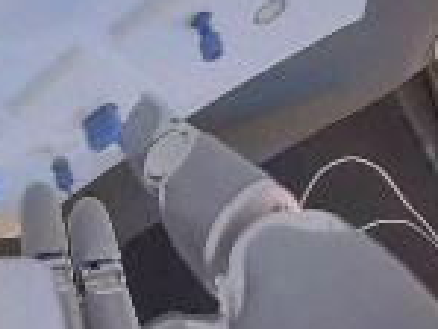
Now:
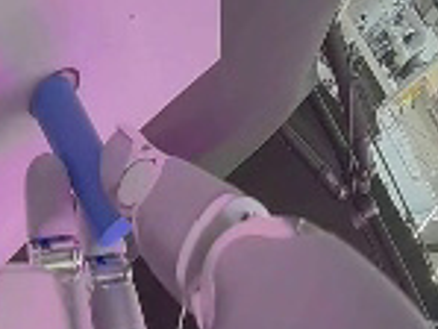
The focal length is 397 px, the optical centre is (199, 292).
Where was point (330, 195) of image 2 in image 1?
[427, 165]
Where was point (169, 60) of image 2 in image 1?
[327, 10]
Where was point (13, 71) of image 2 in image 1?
out of view
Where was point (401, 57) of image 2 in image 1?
out of view
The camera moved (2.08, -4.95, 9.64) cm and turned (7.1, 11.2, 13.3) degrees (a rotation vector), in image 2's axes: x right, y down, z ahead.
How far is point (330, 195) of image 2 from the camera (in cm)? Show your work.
In image 1: (427, 165)
Lens distortion: too large to triangulate
Depth by eye ~ 68.3 cm
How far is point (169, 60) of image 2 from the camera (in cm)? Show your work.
In image 1: (327, 10)
Lens distortion: too large to triangulate
Depth by eye ~ 19.4 cm
